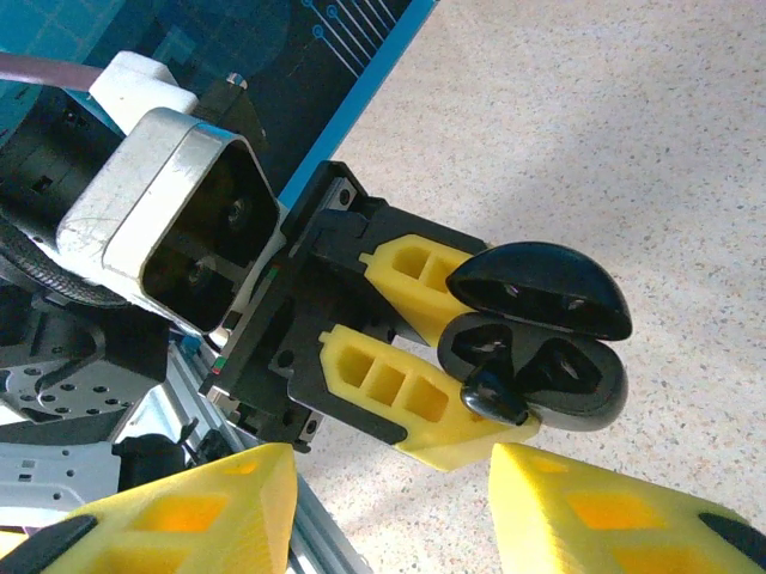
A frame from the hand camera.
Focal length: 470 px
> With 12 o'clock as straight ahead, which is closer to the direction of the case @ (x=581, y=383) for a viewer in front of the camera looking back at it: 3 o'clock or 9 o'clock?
9 o'clock
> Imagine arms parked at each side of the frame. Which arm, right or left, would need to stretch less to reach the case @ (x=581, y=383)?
right
